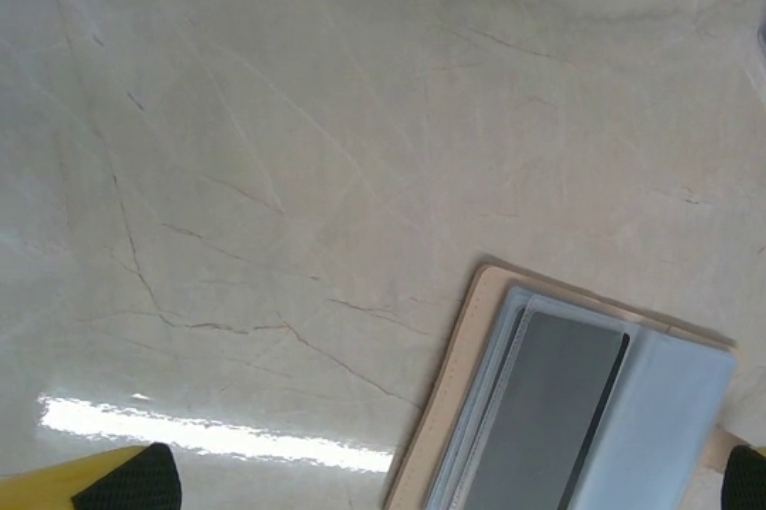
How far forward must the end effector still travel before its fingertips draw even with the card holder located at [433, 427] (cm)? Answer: 9.0
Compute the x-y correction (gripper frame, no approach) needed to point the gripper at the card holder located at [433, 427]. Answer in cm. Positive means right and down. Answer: -0.5, 7.0
